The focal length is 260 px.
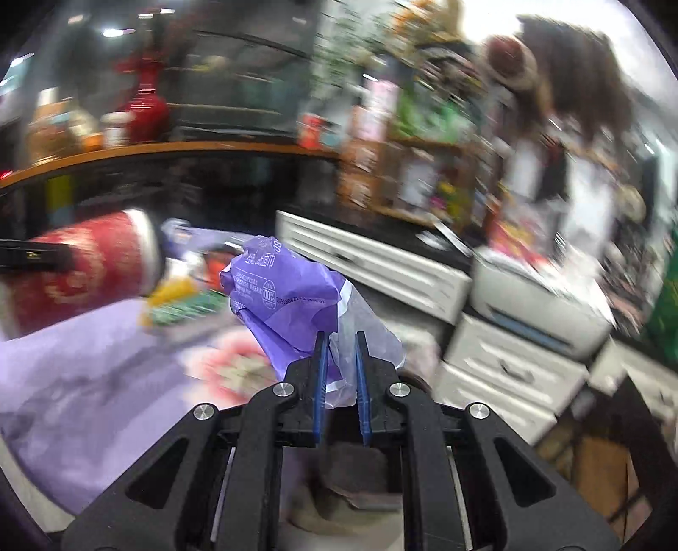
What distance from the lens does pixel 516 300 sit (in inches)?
20.26

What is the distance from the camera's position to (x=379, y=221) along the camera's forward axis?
93.8 centimetres

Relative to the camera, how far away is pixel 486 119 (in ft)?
2.416

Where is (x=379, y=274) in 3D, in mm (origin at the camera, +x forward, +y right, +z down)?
(809, 124, 3)

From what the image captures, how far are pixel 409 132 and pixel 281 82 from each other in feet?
2.753

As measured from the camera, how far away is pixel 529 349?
534mm

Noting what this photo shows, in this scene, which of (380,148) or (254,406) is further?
(380,148)

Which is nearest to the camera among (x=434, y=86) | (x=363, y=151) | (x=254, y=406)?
(x=254, y=406)

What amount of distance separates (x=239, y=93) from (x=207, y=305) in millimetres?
1188

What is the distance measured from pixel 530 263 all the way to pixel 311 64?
4.794ft

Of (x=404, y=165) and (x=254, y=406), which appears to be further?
(x=404, y=165)

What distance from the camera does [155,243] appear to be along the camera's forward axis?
0.185 metres

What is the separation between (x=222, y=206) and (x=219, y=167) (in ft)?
1.174

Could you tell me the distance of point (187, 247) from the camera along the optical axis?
1.705ft

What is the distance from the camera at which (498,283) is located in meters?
0.540

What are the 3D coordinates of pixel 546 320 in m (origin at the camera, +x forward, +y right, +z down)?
(0.466, 0.492, 0.112)

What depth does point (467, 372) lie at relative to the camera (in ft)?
2.199

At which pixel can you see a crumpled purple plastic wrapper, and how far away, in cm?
(284, 293), 13.3 cm
